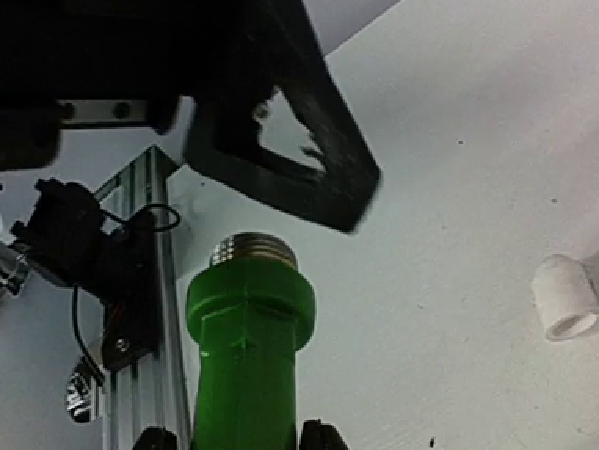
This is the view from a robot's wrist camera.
### How far away from the viewer does the faucet at column 245, row 383 sit?
About 9.1 centimeters.

### How far away from the viewer does the point at column 301, row 212 sit?
About 13.9 centimeters.

### How far away from the viewer does the point at column 408, row 60 sit?
About 51.8 centimeters.

### How far away from the viewer does the point at column 526, row 293 sit?
About 32.7 centimeters.

### How far away from the viewer does the point at column 544, row 187 sit?
About 35.7 centimeters.

### How far away from the viewer does the point at column 176, row 104 sit?
About 17.5 centimeters.

### How far is the faucet at column 245, row 383 to the point at column 301, row 212?
About 5.8 centimeters.

